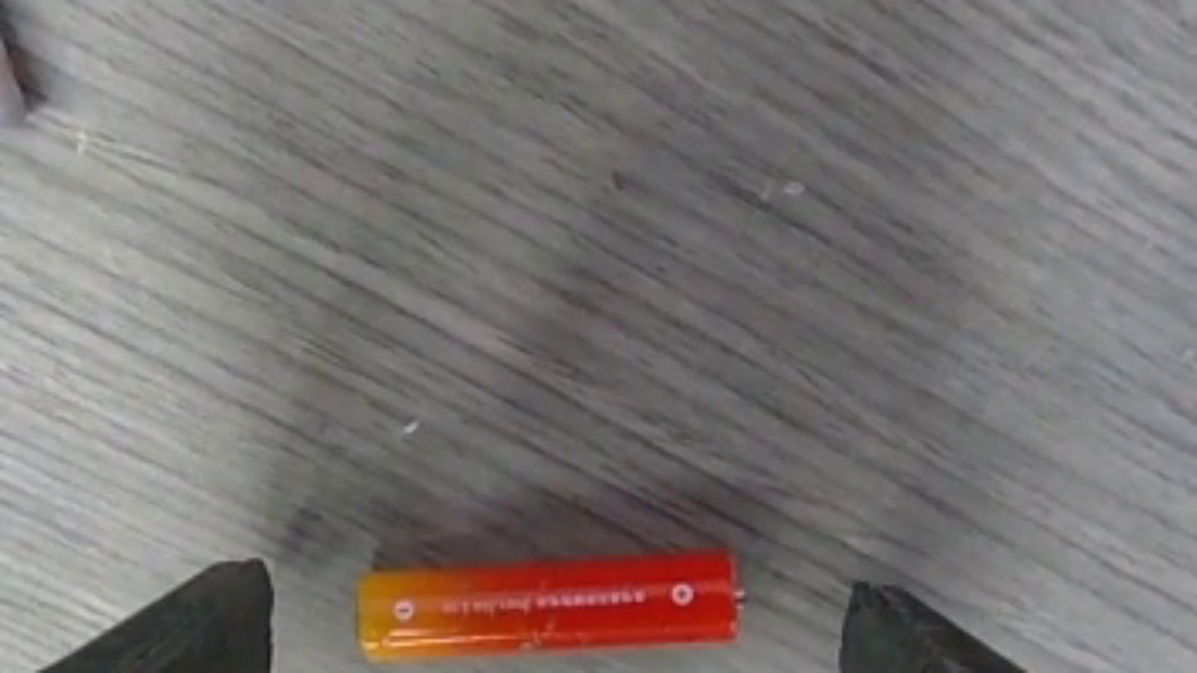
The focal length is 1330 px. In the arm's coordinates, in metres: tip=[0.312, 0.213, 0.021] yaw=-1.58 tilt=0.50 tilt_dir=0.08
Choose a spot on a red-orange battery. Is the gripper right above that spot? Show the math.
Red-orange battery: pixel (650, 600)
Going straight down, the gripper lands at: (551, 598)
Offset right in the image ≈ 0.011 m
Offset up in the image ≈ 0.001 m
Image right, in the arm's axes = (cos(yaw), sin(yaw)) = (cos(-1.58), sin(-1.58)) = (-0.009, -1.000)
Image up, in the arm's axes = (-sin(yaw), cos(yaw)) = (1.000, -0.009)
Move = offset right · image right + offset up · image up = 0.011 · (-0.009, -1.000) + 0.001 · (1.000, -0.009) = (0.001, -0.011) m
New position = tip + move = (0.312, 0.213) + (0.001, -0.011) = (0.313, 0.202) m
Distance to move = √(0.001² + (-0.011)²) = 0.011 m
Lined up (within 0.02 m)? 0.011 < 0.02, so yes
